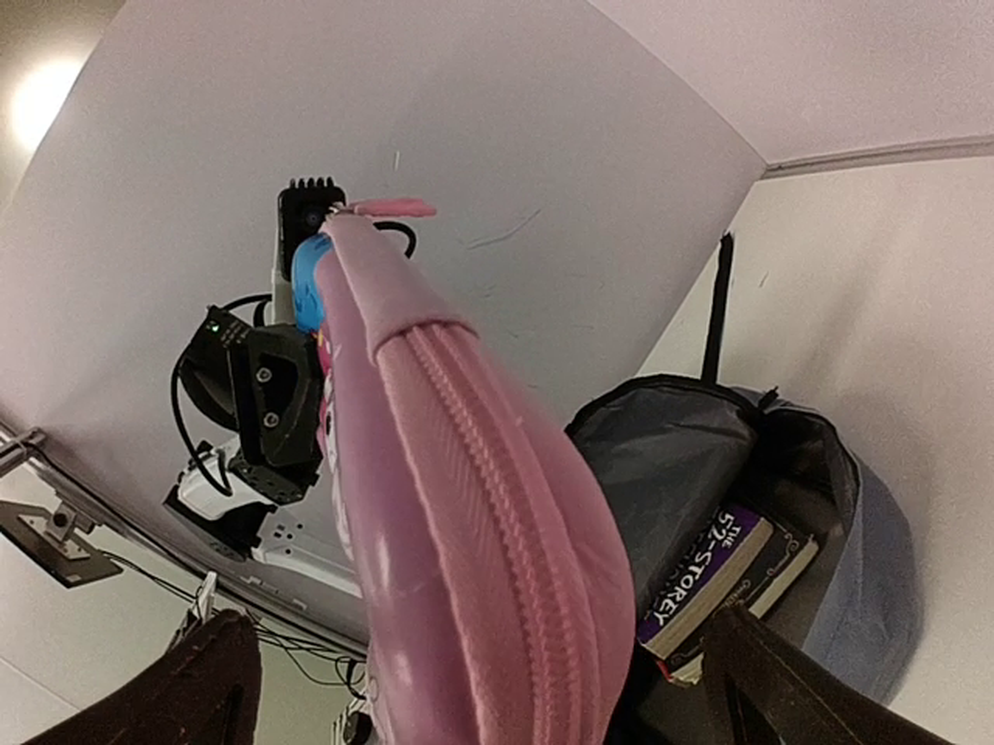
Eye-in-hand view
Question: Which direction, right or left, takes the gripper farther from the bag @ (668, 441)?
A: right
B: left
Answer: B

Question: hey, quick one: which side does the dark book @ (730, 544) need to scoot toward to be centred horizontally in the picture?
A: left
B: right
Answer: A

